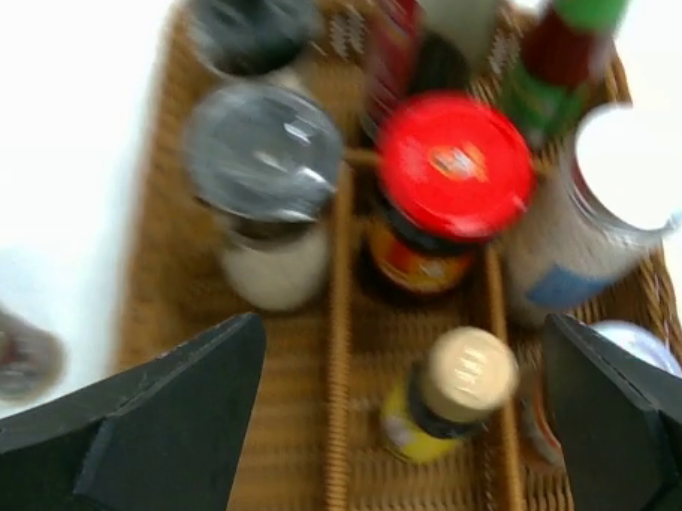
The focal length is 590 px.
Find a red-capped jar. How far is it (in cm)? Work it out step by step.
Pixel: (455, 175)
Endpoints: (379, 188), (521, 212)
Size in pixels = sqrt((521 - 379)**2 + (212 - 188)**2) = 144 px
True size ~ 6.1 cm
Depth = focal length * true size / size in pixels = 590 * 6.1 / 144 = 25.0 cm
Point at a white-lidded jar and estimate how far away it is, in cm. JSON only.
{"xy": [628, 180], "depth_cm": 24.4}
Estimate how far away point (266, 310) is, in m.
0.345
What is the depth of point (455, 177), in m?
0.247
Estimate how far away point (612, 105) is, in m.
0.387
